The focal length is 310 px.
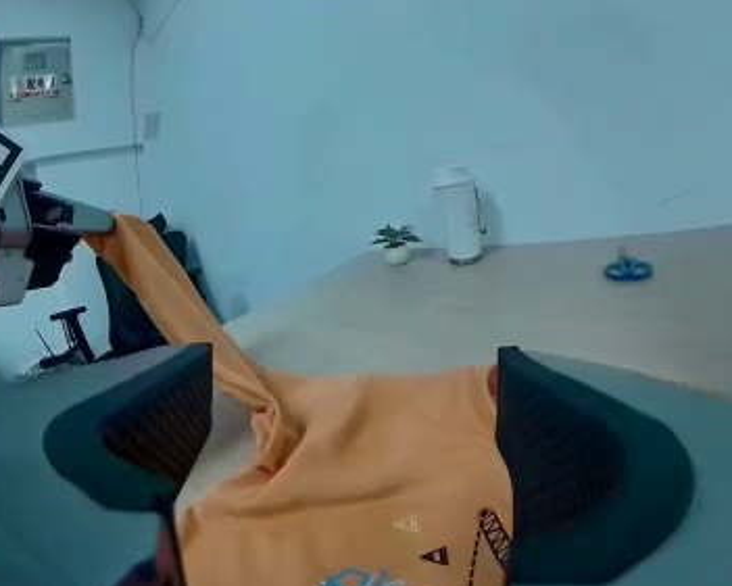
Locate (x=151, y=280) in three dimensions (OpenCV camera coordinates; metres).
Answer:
(-0.229, -0.002, 0.302)

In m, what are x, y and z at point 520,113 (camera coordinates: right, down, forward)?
(0.319, -0.338, 0.527)

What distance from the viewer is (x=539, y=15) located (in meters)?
0.407

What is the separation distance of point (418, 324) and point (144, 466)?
1.386ft

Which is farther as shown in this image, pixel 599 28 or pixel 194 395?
pixel 599 28

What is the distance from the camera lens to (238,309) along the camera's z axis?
156.3 centimetres

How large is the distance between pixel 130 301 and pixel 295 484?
1.609m

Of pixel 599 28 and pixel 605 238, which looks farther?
pixel 605 238

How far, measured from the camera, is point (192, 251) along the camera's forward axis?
166.1 cm

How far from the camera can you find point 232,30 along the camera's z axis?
0.837m

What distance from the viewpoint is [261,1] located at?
71.4 centimetres

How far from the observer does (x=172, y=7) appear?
3.222 ft

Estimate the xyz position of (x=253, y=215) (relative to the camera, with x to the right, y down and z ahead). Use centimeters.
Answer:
(-44.8, -29.1, 117.7)

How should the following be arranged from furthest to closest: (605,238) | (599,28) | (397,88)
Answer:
1. (397,88)
2. (605,238)
3. (599,28)

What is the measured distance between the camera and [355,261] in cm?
82.4

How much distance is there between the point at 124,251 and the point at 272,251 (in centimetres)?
91.3

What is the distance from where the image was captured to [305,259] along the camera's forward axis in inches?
43.09

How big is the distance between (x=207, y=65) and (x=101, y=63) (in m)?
0.954

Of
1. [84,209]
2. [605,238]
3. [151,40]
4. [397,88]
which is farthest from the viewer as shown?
[151,40]

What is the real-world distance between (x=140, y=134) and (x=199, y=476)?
6.462ft

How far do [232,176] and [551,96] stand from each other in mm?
1154

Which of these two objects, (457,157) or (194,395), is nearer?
(194,395)

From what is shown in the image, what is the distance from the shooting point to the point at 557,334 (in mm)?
353
